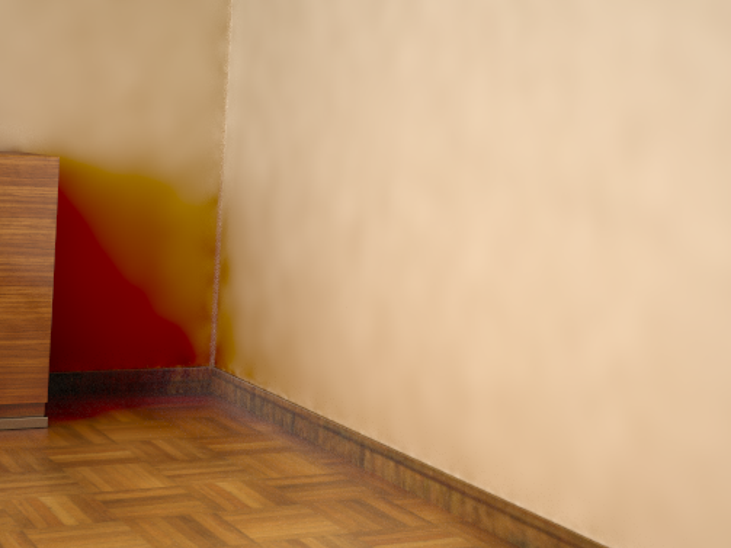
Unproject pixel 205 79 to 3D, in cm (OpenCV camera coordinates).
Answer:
(-61, -74, 485)

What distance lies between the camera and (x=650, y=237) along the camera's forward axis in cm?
294

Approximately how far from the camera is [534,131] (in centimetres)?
329

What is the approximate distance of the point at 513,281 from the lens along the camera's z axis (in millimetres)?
3375

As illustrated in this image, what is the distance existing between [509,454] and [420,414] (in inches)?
16.4

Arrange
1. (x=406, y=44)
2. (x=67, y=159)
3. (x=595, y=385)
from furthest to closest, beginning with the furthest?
(x=67, y=159) > (x=406, y=44) > (x=595, y=385)

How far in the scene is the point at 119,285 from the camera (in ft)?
15.7

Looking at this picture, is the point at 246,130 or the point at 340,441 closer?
the point at 340,441

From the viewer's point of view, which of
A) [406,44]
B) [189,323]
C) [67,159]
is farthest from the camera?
[189,323]

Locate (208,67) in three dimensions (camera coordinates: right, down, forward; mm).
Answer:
(-601, -790, 4852)

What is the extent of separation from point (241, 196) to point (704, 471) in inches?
94.1

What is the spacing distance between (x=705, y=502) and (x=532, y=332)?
0.66 m

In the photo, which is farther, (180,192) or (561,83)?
(180,192)

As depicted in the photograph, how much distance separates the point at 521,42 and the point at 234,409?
198 centimetres

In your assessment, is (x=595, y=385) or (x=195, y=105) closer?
(x=595, y=385)

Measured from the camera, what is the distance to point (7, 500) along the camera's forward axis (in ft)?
11.3

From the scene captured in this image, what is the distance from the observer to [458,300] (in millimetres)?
3588

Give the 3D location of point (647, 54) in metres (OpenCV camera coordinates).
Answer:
(0.64, -0.50, 2.93)

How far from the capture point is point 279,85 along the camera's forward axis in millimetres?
4514

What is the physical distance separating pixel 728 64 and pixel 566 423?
973 millimetres

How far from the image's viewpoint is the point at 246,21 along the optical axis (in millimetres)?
4752

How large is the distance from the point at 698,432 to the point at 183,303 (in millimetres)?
2518

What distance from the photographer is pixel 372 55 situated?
3.97m
